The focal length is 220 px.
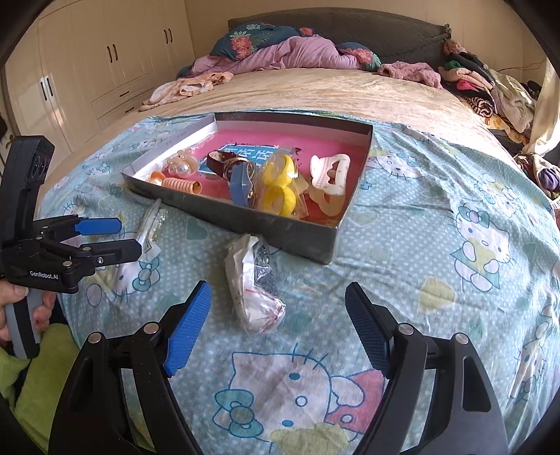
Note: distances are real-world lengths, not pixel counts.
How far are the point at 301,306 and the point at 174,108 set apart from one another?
849 millimetres

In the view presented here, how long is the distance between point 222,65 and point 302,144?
52.91 inches

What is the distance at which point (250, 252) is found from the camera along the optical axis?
15.2 cm

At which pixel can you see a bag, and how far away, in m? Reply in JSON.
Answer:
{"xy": [278, 182], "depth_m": 0.185}

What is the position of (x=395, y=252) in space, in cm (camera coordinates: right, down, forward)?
(9.7, 1.9, 15.9)

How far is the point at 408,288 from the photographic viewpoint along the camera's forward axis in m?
0.137

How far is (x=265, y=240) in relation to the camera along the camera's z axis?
0.580ft

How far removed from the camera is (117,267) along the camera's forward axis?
0.604 feet

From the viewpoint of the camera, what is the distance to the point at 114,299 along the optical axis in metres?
0.159

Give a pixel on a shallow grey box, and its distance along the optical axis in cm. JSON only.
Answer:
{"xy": [280, 233], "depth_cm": 16.0}

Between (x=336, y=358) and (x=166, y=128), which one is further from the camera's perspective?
(x=166, y=128)

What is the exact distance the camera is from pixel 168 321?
7.8 cm

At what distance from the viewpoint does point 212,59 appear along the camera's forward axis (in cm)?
105.2

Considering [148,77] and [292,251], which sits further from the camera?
[148,77]

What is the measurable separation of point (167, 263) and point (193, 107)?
608mm

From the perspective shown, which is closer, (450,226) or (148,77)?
(450,226)

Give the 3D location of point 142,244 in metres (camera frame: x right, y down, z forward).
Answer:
(-0.132, 0.014, 0.180)

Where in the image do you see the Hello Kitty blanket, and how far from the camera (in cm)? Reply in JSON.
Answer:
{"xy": [455, 280], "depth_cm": 12.9}

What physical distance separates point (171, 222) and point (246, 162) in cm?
10.1

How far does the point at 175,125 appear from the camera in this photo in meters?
0.463
